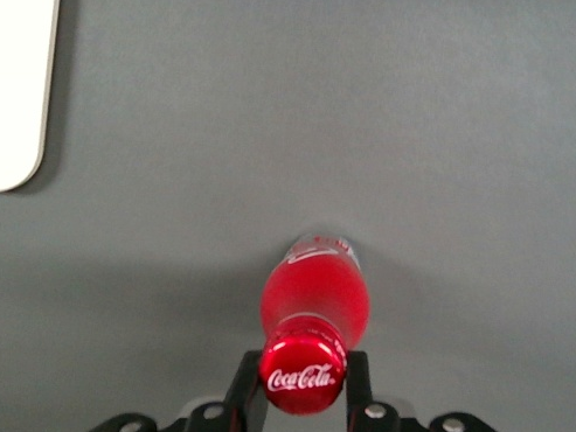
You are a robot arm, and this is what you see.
Along the camera's viewing axis, the spot at x=332, y=353 is 138mm out.
The estimated depth of the spot at x=320, y=222 from the camera is 322mm.
The z-distance from the camera to the spot at x=347, y=220 is 321mm.
Looking through the camera, the spot at x=538, y=34 is about 296mm away.
